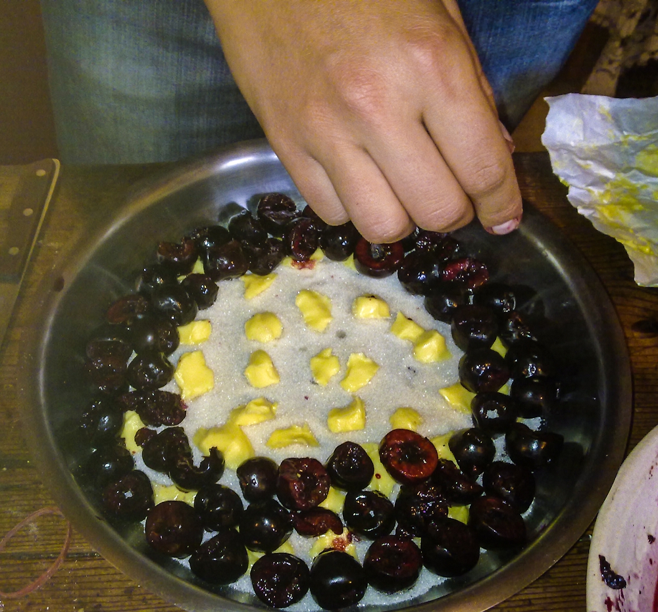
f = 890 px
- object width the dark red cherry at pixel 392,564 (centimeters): 2.3
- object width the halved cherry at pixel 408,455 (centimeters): 2.4
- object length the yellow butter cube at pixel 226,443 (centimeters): 2.6
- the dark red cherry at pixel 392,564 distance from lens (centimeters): 34.0
